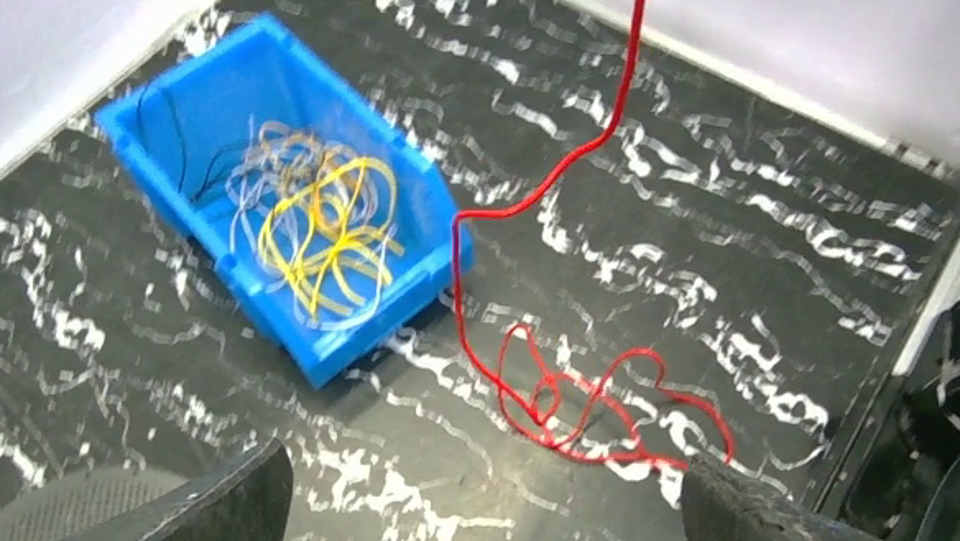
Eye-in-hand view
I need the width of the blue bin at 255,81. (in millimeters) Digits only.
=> 153
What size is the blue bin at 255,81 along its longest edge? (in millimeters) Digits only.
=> 254
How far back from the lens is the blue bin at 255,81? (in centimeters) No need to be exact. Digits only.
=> 56
